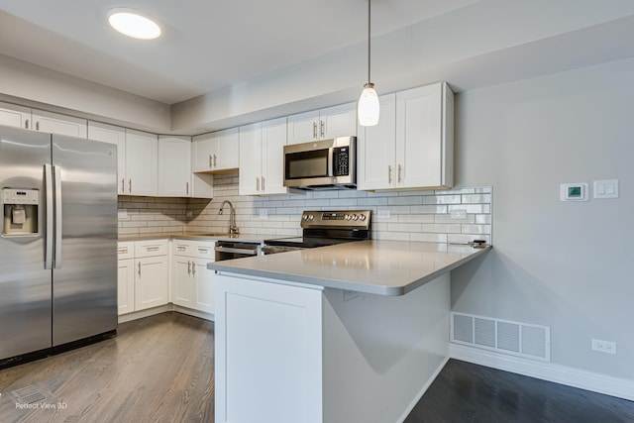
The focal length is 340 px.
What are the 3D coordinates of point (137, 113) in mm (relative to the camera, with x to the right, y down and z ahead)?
(-1898, -1035, 3568)

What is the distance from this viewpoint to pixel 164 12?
6.93ft

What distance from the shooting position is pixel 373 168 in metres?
2.74

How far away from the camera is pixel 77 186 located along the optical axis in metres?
2.85

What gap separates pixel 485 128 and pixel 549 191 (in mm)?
641

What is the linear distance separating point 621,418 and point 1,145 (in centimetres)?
434

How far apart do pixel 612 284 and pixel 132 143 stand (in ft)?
14.6

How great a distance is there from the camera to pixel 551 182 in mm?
2350

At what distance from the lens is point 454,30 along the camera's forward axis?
6.92ft

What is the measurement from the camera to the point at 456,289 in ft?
8.91

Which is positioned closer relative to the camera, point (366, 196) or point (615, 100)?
point (615, 100)

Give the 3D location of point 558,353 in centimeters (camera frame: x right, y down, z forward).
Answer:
(166, 97, 233)

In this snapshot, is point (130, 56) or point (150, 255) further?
point (150, 255)

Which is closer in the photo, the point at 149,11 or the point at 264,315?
the point at 264,315

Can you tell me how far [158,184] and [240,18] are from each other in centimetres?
246

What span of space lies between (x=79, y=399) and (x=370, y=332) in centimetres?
184

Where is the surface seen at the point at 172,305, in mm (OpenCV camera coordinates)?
(-1675, 1094, 3928)

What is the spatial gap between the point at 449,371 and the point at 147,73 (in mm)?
3487

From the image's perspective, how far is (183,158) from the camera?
4.11 metres

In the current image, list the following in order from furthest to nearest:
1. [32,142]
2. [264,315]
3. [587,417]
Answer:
[32,142] → [587,417] → [264,315]

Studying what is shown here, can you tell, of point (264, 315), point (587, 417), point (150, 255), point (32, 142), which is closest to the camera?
point (264, 315)

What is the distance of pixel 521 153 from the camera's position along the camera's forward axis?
2451mm

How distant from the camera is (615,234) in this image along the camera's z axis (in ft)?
7.04
